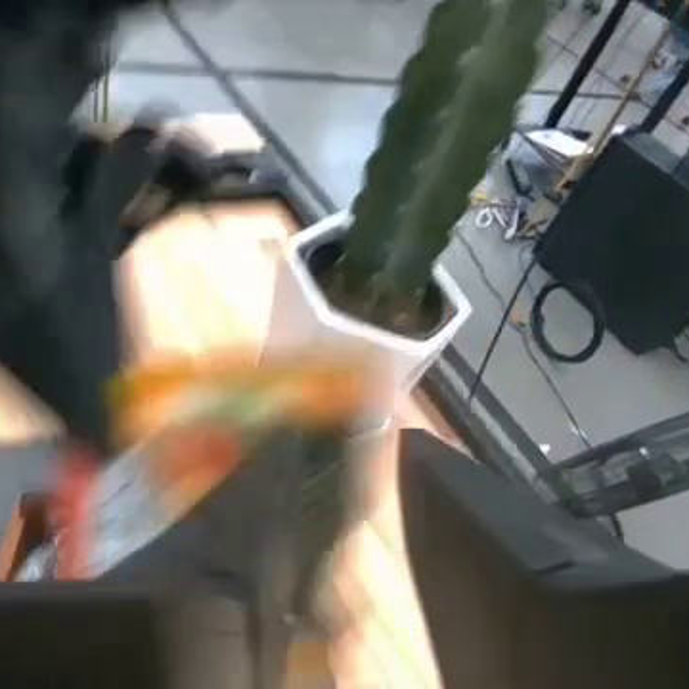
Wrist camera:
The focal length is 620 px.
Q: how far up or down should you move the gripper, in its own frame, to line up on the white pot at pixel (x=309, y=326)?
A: down by 7.7 centimetres
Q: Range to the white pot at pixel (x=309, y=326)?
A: 41.8 centimetres
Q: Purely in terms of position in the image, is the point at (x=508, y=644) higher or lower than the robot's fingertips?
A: lower
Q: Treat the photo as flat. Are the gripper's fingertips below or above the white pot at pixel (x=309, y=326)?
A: below
